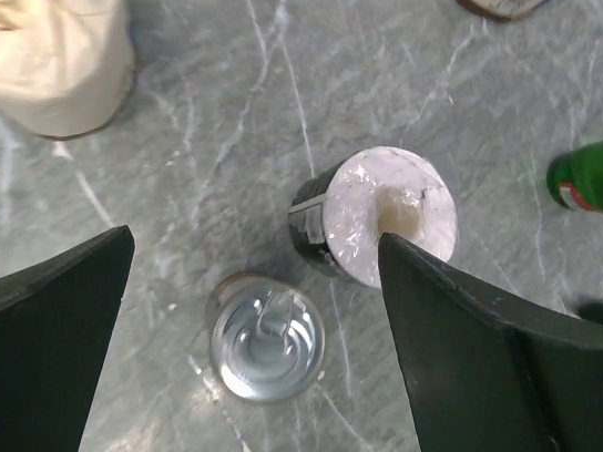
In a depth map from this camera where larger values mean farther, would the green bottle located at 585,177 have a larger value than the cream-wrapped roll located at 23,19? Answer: yes
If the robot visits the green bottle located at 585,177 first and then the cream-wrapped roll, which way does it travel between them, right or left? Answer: left
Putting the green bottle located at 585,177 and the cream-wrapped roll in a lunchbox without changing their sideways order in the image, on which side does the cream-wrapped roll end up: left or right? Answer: left
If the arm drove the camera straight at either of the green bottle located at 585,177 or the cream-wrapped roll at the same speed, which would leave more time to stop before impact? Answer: the green bottle
